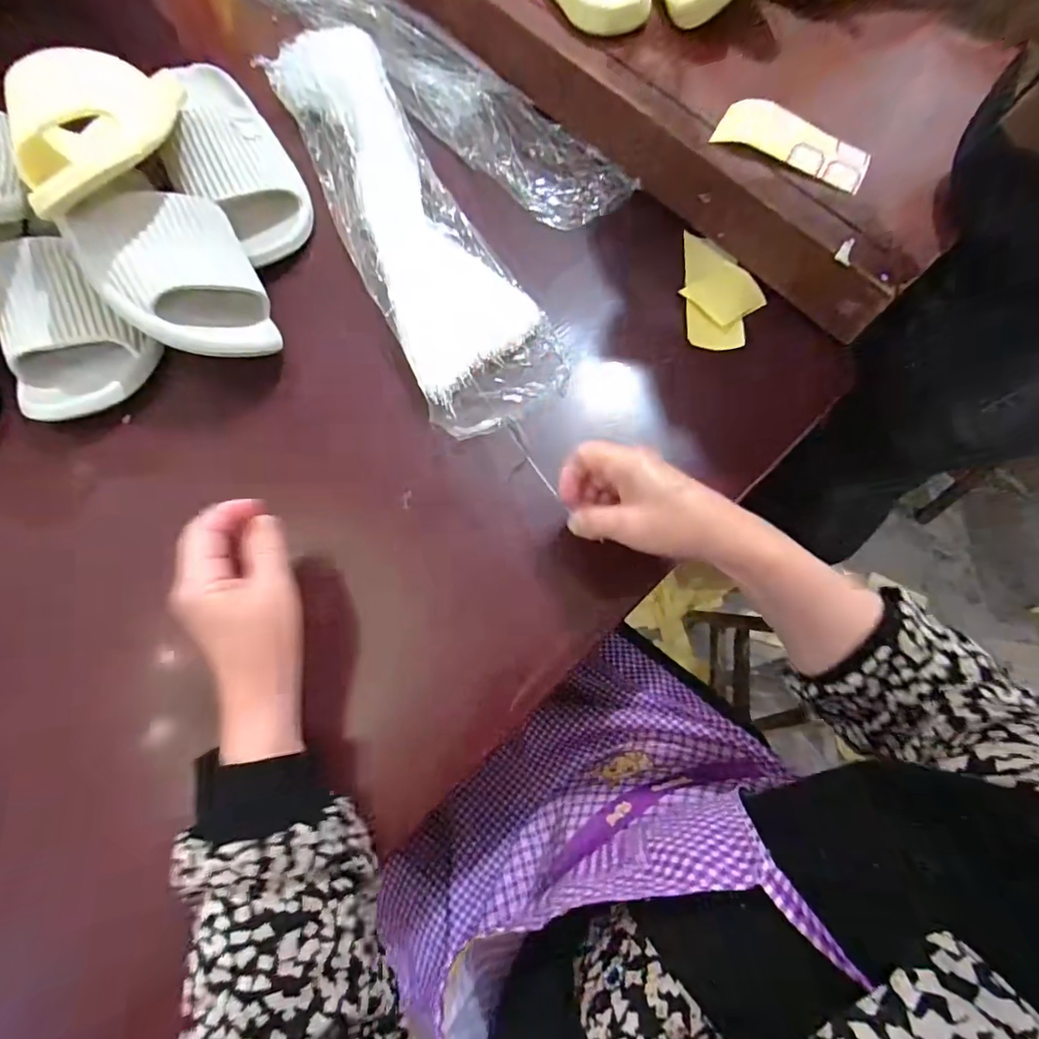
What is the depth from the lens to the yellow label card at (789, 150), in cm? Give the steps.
Edge pixels: (723, 116), (868, 169)
True size parallel to the image plane ≈ 13.6 cm
Size in pixels = √((868 - 723)² + (169 - 116)²) = 154 px
Focal length ≈ 520 px
Distance from the camera = focal length · true size / size in pixels = 520 · 13.6 / 154 = 45.9 cm
